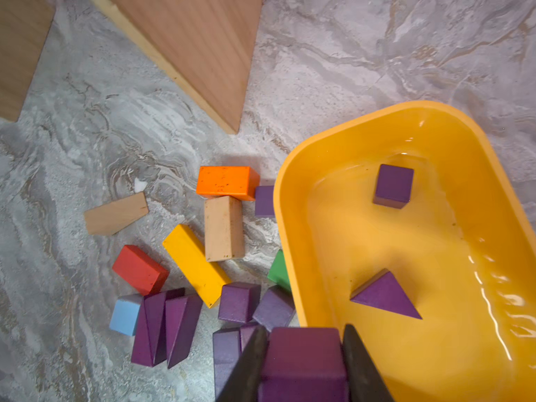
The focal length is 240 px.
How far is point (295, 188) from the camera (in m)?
0.22
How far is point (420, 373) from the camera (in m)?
0.20
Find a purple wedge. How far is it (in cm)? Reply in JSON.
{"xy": [387, 297], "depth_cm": 19.2}
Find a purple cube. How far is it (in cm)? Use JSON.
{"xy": [393, 186], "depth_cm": 20.7}
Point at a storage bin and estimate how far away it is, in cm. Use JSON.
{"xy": [287, 217], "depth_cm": 19.7}
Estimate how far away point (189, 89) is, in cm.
20.8
